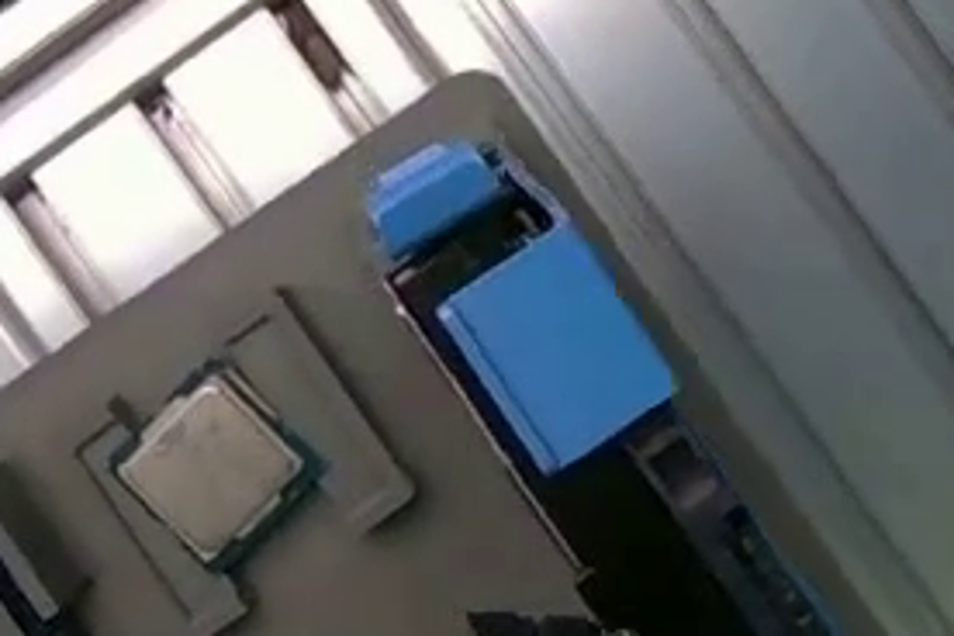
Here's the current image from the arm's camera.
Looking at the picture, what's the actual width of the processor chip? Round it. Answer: 4 centimetres
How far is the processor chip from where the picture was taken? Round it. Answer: 31 centimetres
